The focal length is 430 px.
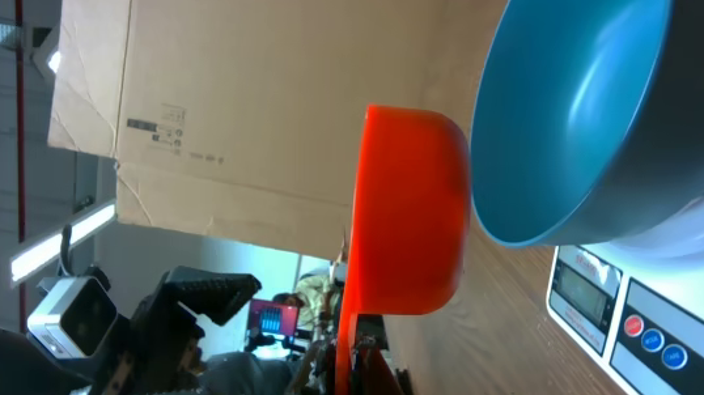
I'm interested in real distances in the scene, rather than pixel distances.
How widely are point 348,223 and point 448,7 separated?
543mm

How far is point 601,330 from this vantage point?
251 mm

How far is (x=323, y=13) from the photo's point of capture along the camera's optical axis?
913mm

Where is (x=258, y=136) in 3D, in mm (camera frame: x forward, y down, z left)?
(999, -142, 218)

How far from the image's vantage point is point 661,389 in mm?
204

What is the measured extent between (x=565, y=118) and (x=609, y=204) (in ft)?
0.454

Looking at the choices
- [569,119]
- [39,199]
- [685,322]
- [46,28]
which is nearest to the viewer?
[685,322]

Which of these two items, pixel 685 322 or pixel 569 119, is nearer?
pixel 685 322

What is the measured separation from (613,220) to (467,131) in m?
0.473

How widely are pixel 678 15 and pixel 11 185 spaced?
360.5 centimetres

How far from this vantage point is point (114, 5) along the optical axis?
882 millimetres

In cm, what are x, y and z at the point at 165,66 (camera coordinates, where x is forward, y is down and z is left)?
(92.8, -28.5, 40.4)

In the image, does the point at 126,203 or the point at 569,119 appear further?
the point at 126,203

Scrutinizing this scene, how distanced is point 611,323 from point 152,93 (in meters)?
0.969

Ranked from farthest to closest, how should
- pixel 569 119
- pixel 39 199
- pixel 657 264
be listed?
1. pixel 39 199
2. pixel 569 119
3. pixel 657 264

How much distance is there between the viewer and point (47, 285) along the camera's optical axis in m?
0.293

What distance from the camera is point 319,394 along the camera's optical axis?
0.067 m

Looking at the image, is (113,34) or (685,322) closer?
(685,322)

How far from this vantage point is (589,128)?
266mm

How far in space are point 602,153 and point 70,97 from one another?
1.052 meters

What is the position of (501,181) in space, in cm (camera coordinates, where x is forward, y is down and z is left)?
(27.4, -1.0, -9.7)

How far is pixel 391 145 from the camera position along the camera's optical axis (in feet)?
0.327

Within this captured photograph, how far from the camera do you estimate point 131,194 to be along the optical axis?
1063 mm
